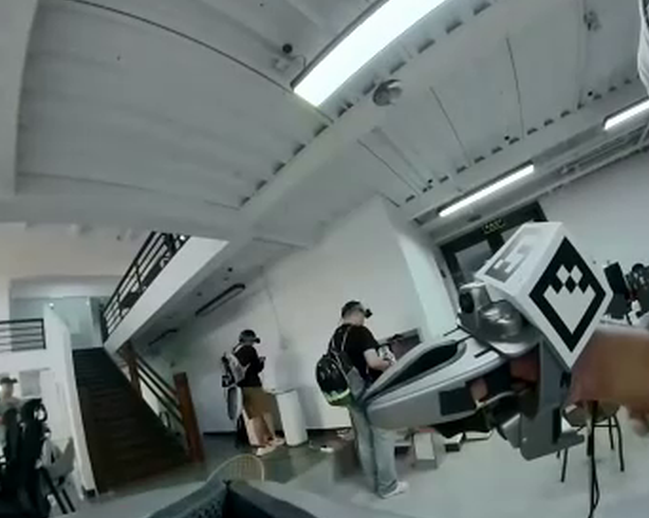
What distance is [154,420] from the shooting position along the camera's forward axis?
10.979ft

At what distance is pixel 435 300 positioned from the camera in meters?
3.64

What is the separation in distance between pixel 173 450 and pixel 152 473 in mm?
508

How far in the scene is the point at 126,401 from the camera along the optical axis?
3.59 m

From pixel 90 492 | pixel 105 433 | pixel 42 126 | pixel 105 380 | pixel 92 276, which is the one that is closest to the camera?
pixel 42 126

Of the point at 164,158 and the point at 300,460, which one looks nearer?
the point at 164,158

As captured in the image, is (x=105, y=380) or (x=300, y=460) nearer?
(x=300, y=460)

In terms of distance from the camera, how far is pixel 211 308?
13.641ft

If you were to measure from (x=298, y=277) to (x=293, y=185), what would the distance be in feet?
5.39

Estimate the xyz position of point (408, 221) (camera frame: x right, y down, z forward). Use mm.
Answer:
(1172, -539, 4267)

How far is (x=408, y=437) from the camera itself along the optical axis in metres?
2.66

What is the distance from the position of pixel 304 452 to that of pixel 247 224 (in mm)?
2579

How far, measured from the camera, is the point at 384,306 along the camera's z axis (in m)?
3.31

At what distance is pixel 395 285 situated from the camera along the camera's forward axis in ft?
10.77

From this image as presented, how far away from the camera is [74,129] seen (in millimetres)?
1322

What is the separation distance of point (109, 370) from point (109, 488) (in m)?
3.12

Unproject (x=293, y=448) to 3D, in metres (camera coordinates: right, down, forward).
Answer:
(-0.252, 2.259, 2.986)

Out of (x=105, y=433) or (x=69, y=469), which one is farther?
(x=105, y=433)

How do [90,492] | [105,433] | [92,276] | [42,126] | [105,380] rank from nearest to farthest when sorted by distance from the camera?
[42,126] < [90,492] < [105,433] < [105,380] < [92,276]

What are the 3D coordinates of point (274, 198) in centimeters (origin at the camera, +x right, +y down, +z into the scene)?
(-43.4, -55.9, 265.6)

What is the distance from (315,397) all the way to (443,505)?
214.9cm

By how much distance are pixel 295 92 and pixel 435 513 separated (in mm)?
2771

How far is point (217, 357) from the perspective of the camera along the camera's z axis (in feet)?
14.83
